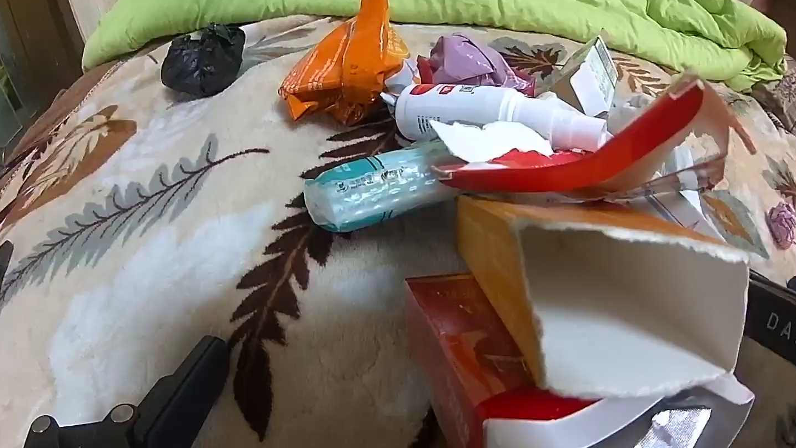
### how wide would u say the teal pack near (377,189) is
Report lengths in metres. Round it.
0.02 metres

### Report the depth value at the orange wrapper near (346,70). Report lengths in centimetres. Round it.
15 centimetres

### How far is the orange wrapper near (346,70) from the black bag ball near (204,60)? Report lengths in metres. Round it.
0.15 metres

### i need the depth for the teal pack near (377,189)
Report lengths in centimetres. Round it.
10 centimetres

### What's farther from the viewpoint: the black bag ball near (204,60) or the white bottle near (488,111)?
The black bag ball

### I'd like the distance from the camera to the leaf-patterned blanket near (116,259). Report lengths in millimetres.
137 millimetres

